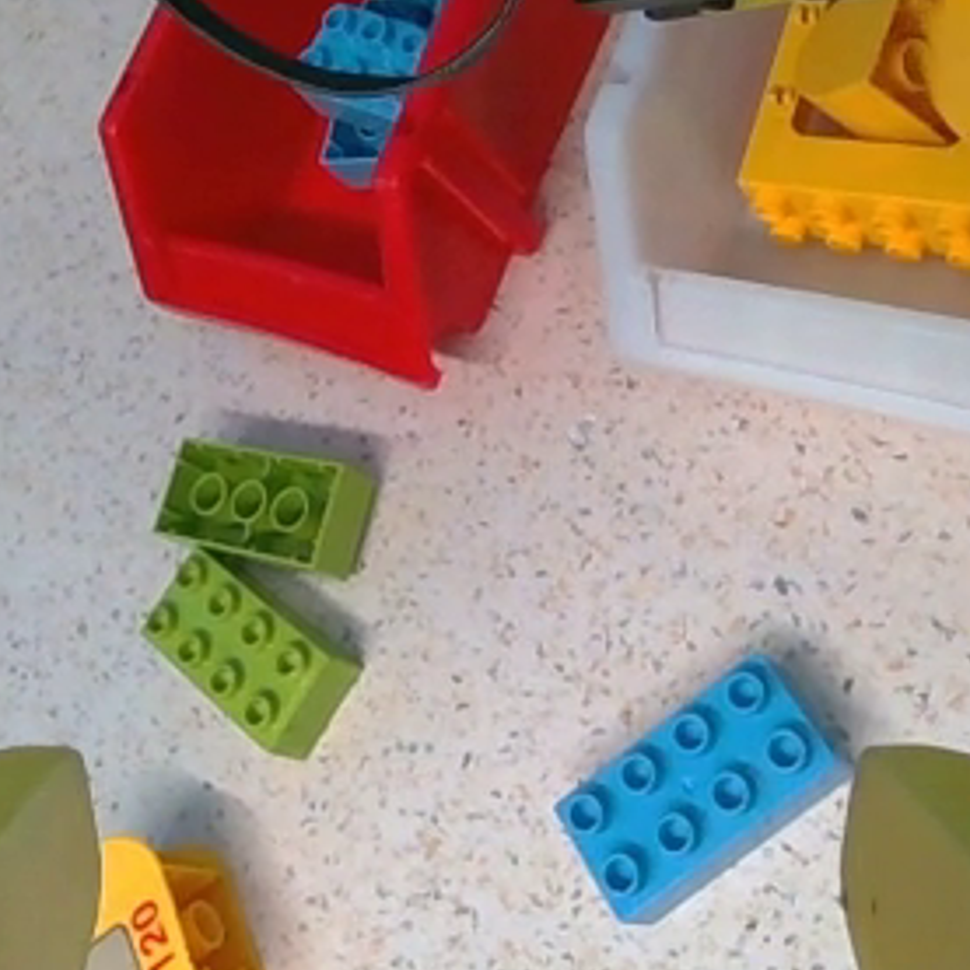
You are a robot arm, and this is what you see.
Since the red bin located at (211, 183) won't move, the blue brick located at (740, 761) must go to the left in the image to meet it.
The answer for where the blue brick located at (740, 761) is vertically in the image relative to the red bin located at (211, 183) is down.
